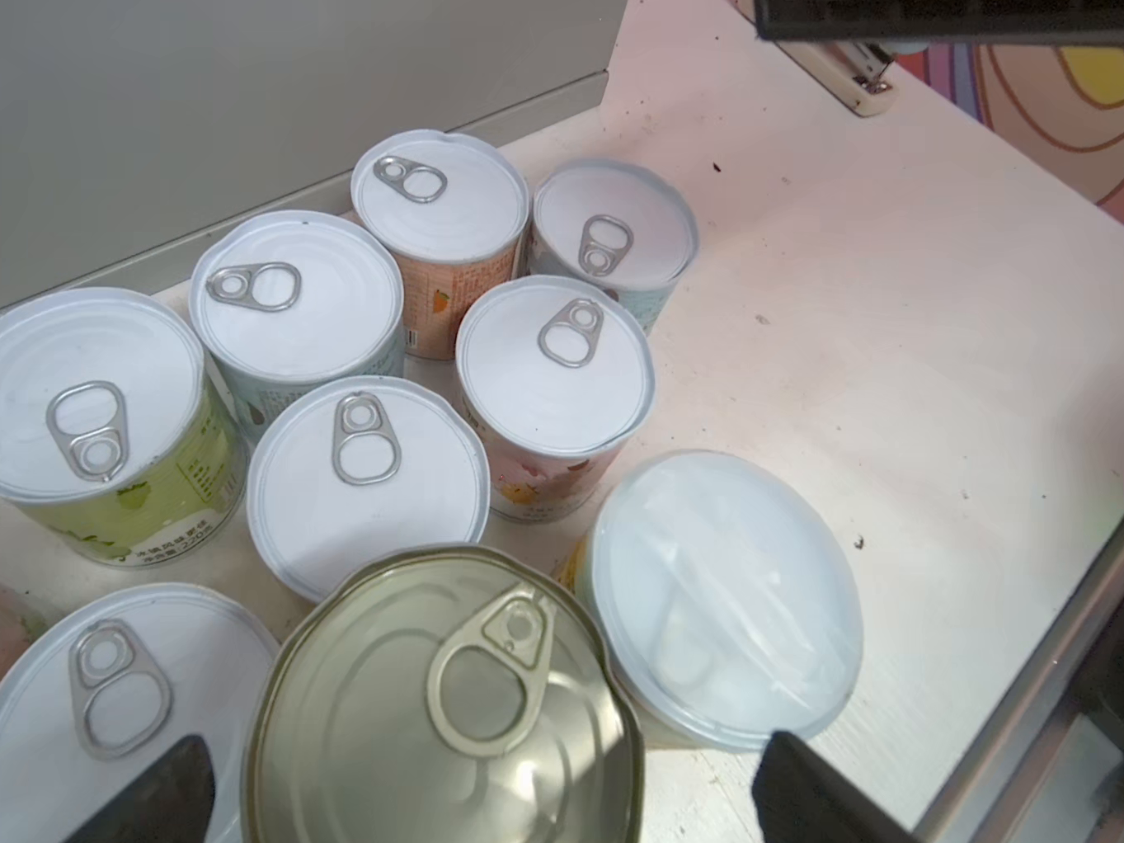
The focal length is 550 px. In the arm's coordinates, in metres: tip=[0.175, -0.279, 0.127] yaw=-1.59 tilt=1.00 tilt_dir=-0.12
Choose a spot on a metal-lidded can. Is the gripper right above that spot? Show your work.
Metal-lidded can: pixel (88, 426)
Going straight down, the gripper lands at: (469, 775)
Error right in the picture ≈ -0.113 m
Error up in the picture ≈ 0.090 m
Picture right, in the arm's axes = (cos(yaw), sin(yaw)) = (cos(-1.59), sin(-1.59)) = (-0.019, -1.000)
Picture up, in the arm's axes = (-sin(yaw), cos(yaw)) = (1.000, -0.019)
Move = error right · picture right + error up · picture up = -0.113 · (-0.019, -1.000) + 0.090 · (1.000, -0.019) = (0.092, 0.111) m
New position = tip + move = (0.175, -0.279) + (0.092, 0.111) = (0.267, -0.168) m
Length of the move = √(0.092² + 0.111²) = 0.144 m
Lined up (within 0.02 m)? 0.144 ≥ 0.02, so no
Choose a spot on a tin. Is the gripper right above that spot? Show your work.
Tin: pixel (440, 196)
Going straight down, the gripper lands at: (469, 775)
Error right in the picture ≈ -0.008 m
Error up in the picture ≈ 0.202 m
Picture right, in the arm's axes = (cos(yaw), sin(yaw)) = (cos(-1.59), sin(-1.59)) = (-0.019, -1.000)
Picture up, in the arm's axes = (-sin(yaw), cos(yaw)) = (1.000, -0.019)
Move = error right · picture right + error up · picture up = -0.008 · (-0.019, -1.000) + 0.202 · (1.000, -0.019) = (0.202, 0.004) m
New position = tip + move = (0.175, -0.279) + (0.202, 0.004) = (0.377, -0.275) m
Length of the move = √(0.202² + 0.004²) = 0.202 m
Lined up (within 0.02 m)? 0.202 ≥ 0.02, so no
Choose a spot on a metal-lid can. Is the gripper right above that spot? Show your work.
Metal-lid can: pixel (298, 292)
Going straight down, the gripper lands at: (469, 775)
Error right in the picture ≈ -0.058 m
Error up in the picture ≈ 0.145 m
Picture right, in the arm's axes = (cos(yaw), sin(yaw)) = (cos(-1.59), sin(-1.59)) = (-0.019, -1.000)
Picture up, in the arm's axes = (-sin(yaw), cos(yaw)) = (1.000, -0.019)
Move = error right · picture right + error up · picture up = -0.058 · (-0.019, -1.000) + 0.145 · (1.000, -0.019) = (0.146, 0.055) m
New position = tip + move = (0.175, -0.279) + (0.146, 0.055) = (0.321, -0.224) m
Length of the move = √(0.146² + 0.055²) = 0.156 m
Lined up (within 0.02 m)? 0.156 ≥ 0.02, so no
